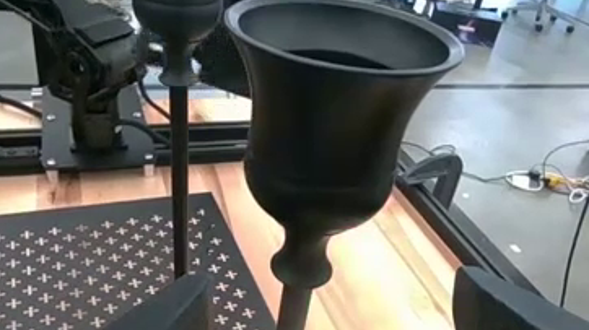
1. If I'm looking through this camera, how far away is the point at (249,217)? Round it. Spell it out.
fifty-nine centimetres
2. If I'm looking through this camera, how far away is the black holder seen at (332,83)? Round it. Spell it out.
eight centimetres
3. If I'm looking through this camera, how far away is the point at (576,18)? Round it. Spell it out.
five hundred twenty-two centimetres
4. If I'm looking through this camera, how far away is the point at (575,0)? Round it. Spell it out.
five hundred fifty-eight centimetres
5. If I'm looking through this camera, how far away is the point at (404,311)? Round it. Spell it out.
fifty centimetres
